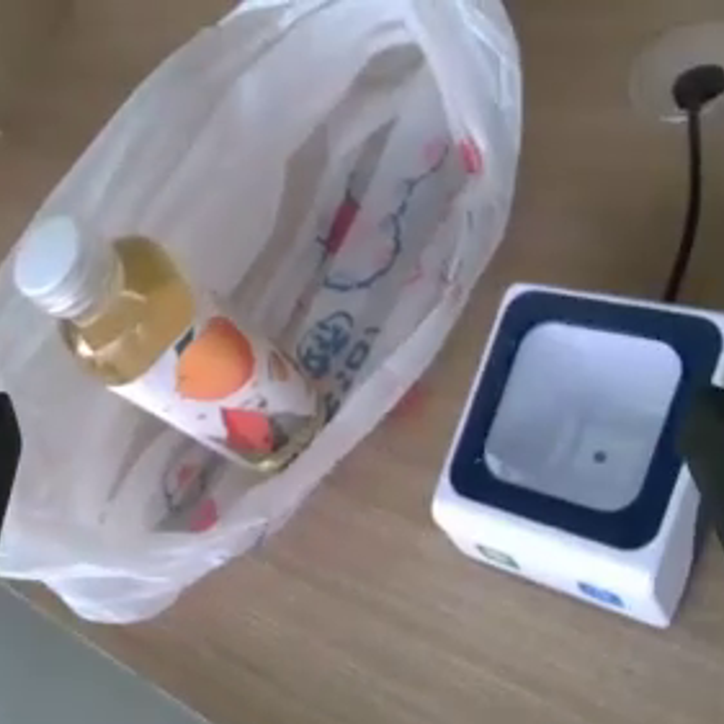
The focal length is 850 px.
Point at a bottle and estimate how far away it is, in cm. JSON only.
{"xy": [150, 333], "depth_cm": 35.9}
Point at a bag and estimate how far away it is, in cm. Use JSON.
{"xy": [305, 153], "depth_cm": 51.2}
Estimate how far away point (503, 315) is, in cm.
35.1
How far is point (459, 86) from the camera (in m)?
0.43
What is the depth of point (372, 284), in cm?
47.9
